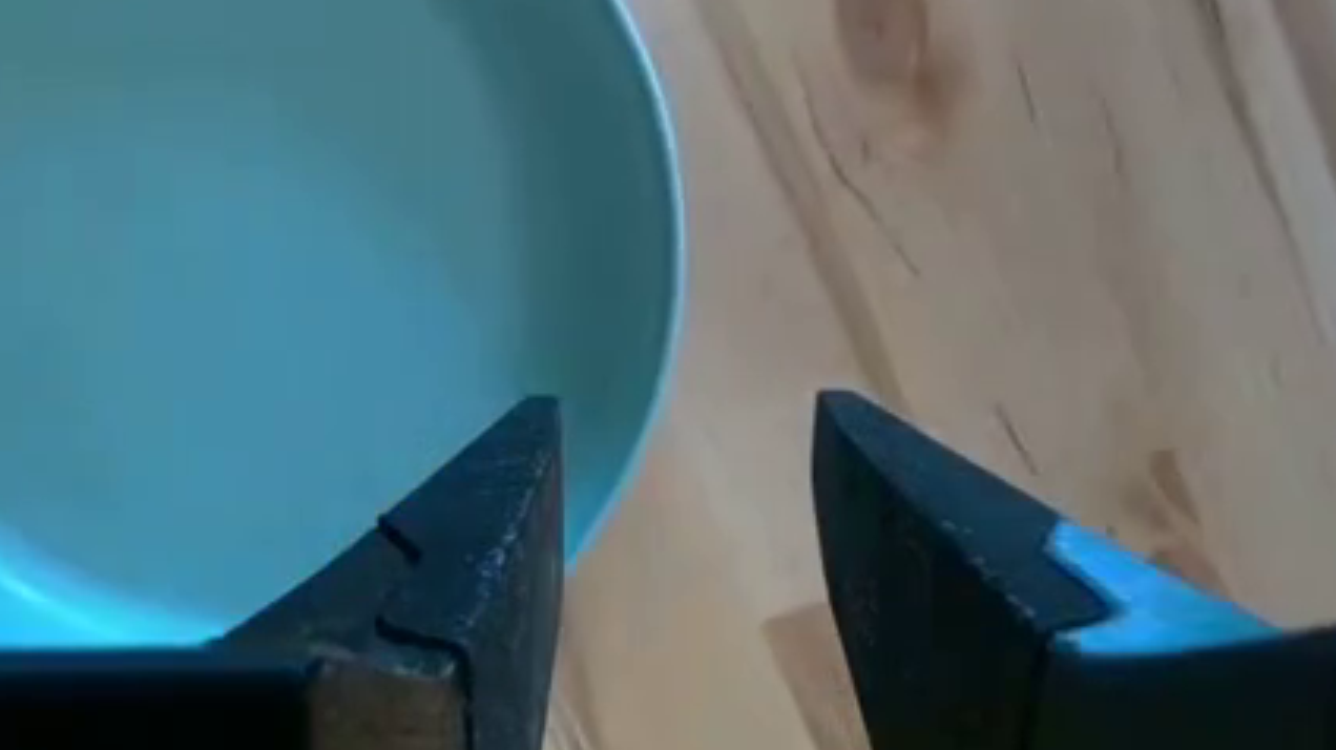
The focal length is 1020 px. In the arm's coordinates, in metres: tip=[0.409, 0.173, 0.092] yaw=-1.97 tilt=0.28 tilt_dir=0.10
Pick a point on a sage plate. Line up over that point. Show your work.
Sage plate: pixel (193, 187)
Going straight down, the gripper lands at: (718, 303)
Error right in the picture ≈ -0.105 m
Error up in the picture ≈ 0.023 m
Picture right, in the arm's axes = (cos(yaw), sin(yaw)) = (cos(-1.97), sin(-1.97)) = (-0.389, -0.921)
Picture up, in the arm's axes = (-sin(yaw), cos(yaw)) = (0.921, -0.389)
Move = error right · picture right + error up · picture up = -0.105 · (-0.389, -0.921) + 0.023 · (0.921, -0.389) = (0.062, 0.088) m
Target = tip + move = (0.409, 0.173) + (0.062, 0.088) = (0.471, 0.261) m
Length of the move = √(0.062² + 0.088²) = 0.108 m
Lined up already (within 0.02 m)? 0.108 ≥ 0.02, so no
